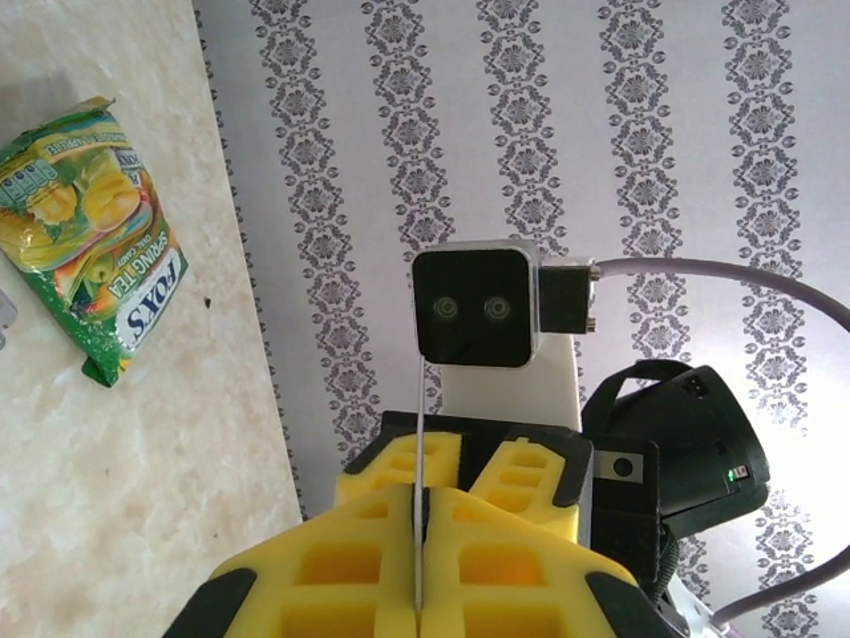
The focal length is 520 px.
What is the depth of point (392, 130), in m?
0.638
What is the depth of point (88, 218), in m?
0.310
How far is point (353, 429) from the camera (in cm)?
70.6
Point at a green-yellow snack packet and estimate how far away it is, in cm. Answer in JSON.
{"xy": [93, 239], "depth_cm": 31.7}
